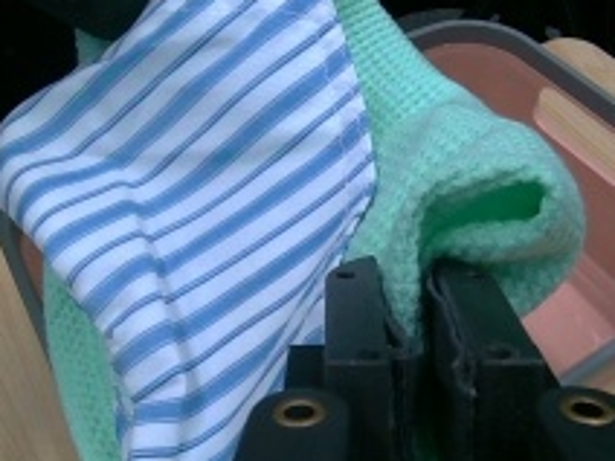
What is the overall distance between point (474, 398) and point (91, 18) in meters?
0.13

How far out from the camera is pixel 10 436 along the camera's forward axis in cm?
29.0

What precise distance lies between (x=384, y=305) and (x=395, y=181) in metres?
0.03

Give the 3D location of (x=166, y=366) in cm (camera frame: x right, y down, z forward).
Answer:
(-2.8, 2.8, 12.9)

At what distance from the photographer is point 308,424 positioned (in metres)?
0.07

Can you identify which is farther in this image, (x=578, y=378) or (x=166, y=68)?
(x=578, y=378)

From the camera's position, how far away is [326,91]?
15.0cm

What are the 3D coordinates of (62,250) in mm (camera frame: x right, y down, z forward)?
(-54, 5, 144)

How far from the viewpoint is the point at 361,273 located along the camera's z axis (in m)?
0.10

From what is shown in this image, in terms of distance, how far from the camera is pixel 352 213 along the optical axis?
0.13 meters

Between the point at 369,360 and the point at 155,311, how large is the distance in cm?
7.0

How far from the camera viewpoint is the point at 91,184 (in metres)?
0.16

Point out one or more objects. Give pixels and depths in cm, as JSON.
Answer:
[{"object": "striped cloth", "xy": [201, 166], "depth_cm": 15.7}]

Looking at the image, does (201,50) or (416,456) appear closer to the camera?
(416,456)

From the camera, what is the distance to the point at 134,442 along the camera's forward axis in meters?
0.12

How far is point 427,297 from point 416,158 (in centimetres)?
3.0

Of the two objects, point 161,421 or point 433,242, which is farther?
point 161,421

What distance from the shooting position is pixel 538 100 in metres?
0.33
